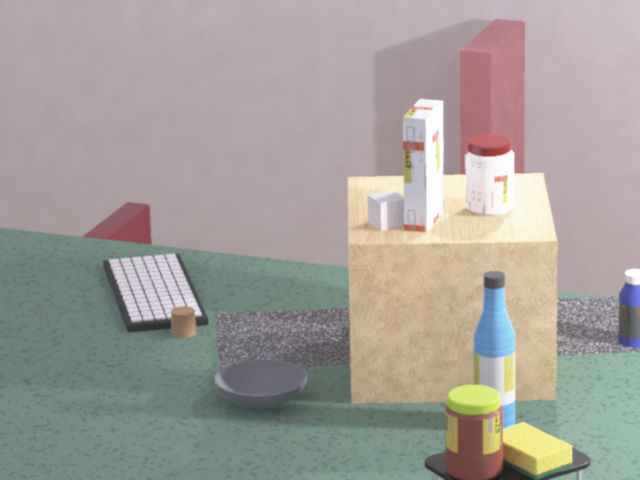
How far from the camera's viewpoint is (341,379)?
422.6 centimetres

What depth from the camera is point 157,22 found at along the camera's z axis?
704.2 centimetres

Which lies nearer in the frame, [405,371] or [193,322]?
[405,371]

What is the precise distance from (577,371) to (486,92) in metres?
2.184

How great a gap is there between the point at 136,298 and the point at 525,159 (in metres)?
2.420

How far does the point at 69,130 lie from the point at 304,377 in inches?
125.84

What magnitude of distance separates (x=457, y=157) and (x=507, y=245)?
2807mm

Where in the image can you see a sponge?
(534,451)

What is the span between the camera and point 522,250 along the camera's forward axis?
4054 millimetres

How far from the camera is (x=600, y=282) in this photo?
268.32 inches

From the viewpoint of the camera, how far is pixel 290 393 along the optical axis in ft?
13.440

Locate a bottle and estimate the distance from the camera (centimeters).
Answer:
(496, 346), 398.8 centimeters

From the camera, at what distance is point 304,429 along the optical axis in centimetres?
405.6

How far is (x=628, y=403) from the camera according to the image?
4117mm

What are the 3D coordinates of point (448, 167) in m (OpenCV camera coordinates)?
(0.315, -0.178, 6.868)

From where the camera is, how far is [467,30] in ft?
22.071

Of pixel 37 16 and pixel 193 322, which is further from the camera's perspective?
pixel 37 16

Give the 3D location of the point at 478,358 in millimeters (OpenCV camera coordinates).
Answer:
(227, 170, 4007)

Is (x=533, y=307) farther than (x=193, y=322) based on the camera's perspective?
No
